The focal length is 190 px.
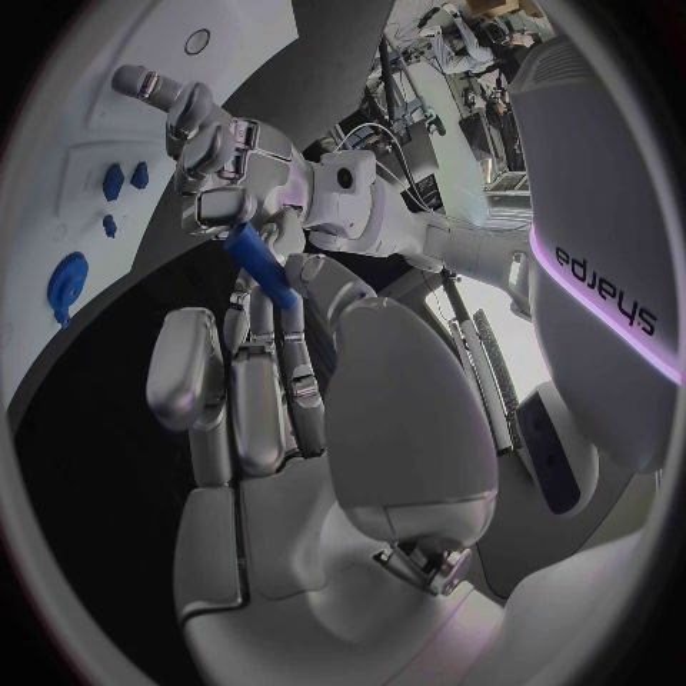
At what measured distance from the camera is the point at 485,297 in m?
0.550

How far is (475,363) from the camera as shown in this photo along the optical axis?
1.730 feet

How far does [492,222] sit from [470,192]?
542mm

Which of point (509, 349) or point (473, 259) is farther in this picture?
point (509, 349)

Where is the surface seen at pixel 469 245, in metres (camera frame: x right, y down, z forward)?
(0.289, -0.173, 0.348)

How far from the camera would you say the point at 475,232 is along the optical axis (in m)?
0.341

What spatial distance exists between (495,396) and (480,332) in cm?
18.3

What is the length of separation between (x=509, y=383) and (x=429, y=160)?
140.1 centimetres

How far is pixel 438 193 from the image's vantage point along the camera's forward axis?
2.535 m

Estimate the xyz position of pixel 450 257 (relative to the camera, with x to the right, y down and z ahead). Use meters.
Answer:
(0.260, -0.158, 0.387)

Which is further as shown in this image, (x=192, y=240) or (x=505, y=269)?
(x=192, y=240)

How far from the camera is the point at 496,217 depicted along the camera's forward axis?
7.513ft

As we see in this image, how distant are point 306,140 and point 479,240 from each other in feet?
1.705

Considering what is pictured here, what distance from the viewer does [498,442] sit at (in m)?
0.393

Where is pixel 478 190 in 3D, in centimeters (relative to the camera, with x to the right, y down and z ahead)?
(225.2, -197.7, 226.8)

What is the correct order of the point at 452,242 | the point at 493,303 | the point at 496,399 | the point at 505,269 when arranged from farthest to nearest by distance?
the point at 493,303, the point at 496,399, the point at 452,242, the point at 505,269

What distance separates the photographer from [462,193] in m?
2.397

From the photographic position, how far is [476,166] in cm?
201.7

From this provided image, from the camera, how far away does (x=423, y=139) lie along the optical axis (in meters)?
1.046

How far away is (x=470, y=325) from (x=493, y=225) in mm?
3133

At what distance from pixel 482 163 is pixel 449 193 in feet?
2.257

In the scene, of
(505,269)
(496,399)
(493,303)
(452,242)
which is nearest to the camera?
(505,269)
